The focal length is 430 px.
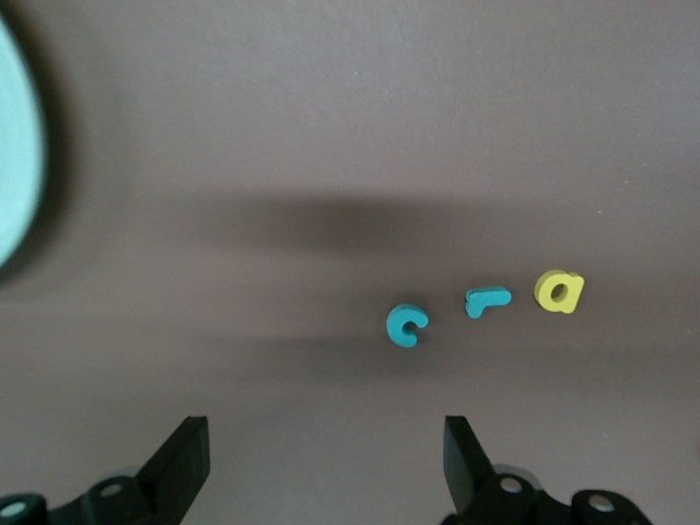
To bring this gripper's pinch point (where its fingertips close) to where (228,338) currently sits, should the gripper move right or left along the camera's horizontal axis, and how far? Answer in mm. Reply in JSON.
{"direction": "left", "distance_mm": 66}

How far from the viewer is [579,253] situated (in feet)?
0.819

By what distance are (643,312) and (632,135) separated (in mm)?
109

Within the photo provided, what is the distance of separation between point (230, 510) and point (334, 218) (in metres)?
0.221

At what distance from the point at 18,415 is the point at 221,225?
18.5cm

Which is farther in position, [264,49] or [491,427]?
[491,427]

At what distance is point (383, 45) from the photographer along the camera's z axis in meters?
0.212

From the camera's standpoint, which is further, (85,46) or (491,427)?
(491,427)

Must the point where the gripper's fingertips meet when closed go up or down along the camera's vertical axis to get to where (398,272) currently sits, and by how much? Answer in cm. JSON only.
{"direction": "up", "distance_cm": 5.9}

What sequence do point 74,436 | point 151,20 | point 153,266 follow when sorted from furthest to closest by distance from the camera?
point 74,436
point 153,266
point 151,20

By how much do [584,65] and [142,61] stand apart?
8.89 inches

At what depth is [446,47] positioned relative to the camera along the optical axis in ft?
0.701

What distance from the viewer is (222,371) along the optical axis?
264 millimetres

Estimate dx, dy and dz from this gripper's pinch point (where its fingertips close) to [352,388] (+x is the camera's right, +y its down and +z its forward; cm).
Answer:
(1.0, 1.5, 10.7)

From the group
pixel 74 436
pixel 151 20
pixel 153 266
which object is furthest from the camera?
pixel 74 436

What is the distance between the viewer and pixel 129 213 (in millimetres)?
232

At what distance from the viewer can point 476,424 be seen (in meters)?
0.283

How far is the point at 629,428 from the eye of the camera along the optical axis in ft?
0.948

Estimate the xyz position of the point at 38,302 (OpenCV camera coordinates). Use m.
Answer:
(-0.183, 0.020, 0.245)

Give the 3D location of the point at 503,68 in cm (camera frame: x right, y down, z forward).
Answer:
(7.8, -10.3, 21.8)

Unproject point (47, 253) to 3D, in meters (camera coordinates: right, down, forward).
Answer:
(-0.172, -0.008, 0.236)

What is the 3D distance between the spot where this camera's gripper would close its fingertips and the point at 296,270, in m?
0.104

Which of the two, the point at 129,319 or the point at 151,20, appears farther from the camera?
the point at 129,319

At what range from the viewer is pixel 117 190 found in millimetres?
228

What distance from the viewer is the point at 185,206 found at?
23.2cm

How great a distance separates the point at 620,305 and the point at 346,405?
183 millimetres

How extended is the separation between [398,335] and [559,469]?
0.163 meters
